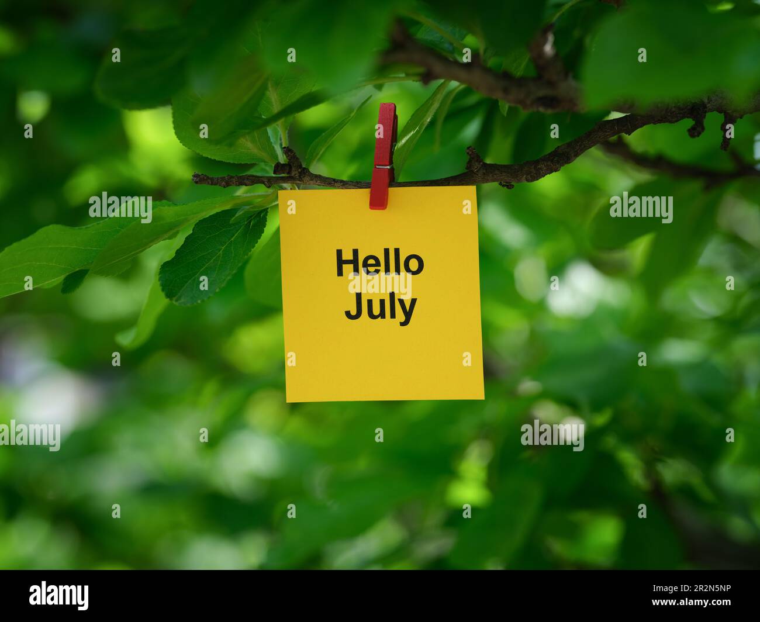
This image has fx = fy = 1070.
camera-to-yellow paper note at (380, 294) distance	39.4 centimetres
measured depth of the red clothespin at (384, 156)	37.8 centimetres
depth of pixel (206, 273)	36.9 centimetres
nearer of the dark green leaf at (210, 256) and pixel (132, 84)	Pixel (132, 84)
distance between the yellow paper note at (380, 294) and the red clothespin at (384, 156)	5.1 centimetres
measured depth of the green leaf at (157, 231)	36.1 centimetres
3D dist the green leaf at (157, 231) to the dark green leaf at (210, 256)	2.0 centimetres
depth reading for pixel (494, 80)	32.6 centimetres
